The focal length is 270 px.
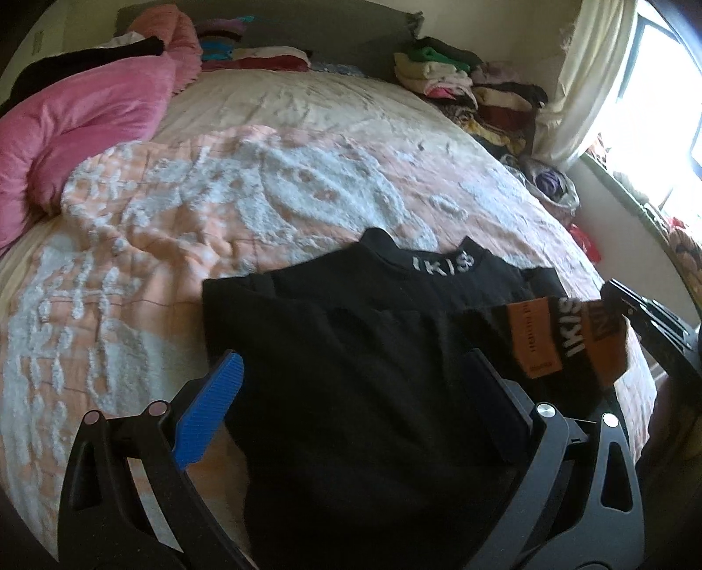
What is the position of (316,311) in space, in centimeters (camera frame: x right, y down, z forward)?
(-2.3, 2.2, 18.4)

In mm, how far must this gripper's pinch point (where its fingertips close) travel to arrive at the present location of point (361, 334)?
49

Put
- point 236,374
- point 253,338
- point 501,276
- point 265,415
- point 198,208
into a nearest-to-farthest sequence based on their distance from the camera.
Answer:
point 236,374 < point 265,415 < point 253,338 < point 198,208 < point 501,276

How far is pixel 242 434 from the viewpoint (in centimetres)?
12.0

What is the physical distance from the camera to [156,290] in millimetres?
166

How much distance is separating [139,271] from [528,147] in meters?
2.008

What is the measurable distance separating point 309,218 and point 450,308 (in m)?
0.164

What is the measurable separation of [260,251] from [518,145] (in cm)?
187.2

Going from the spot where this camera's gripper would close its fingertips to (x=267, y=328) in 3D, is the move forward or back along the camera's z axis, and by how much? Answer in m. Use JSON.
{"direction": "forward", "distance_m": 0.026}

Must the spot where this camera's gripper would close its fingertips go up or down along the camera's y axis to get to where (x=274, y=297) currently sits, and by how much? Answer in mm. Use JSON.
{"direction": "up", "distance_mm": 23}

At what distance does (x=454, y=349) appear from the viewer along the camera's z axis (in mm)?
187

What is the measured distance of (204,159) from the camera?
317 mm

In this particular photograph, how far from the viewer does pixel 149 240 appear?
194 mm

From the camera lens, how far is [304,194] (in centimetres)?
29.9

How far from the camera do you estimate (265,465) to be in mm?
111

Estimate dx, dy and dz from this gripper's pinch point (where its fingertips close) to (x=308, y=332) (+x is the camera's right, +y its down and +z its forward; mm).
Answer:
(-26, -2, 36)

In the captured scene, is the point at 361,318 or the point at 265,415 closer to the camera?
the point at 265,415

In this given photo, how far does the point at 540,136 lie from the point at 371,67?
1205mm

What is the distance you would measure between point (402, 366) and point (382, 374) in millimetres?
17

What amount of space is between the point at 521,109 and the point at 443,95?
0.628 m

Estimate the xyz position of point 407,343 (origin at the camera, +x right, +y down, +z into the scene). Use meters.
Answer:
(0.040, 0.045, 0.184)

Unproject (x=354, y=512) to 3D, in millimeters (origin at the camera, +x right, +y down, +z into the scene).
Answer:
(2, 113, 95)

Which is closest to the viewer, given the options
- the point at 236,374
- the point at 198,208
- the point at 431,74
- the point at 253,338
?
the point at 236,374

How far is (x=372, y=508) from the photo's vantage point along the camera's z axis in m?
0.098

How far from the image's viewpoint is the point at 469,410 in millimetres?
155

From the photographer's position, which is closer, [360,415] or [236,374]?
[236,374]

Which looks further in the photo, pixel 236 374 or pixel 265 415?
pixel 265 415
